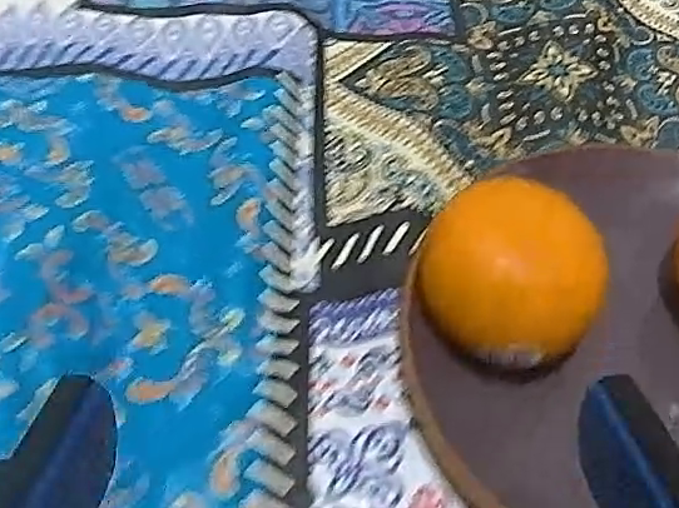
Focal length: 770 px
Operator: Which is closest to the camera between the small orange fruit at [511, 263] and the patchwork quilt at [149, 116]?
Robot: small orange fruit
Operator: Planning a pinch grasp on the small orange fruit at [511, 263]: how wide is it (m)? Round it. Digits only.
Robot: 0.06
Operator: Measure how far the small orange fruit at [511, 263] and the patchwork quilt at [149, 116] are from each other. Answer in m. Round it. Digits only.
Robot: 0.17
